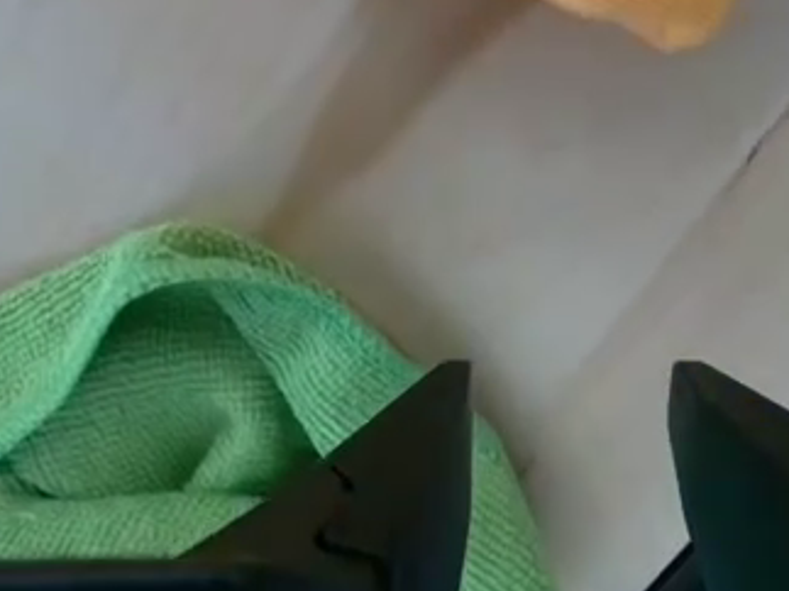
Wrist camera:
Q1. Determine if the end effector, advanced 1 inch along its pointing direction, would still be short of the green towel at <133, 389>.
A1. Yes.

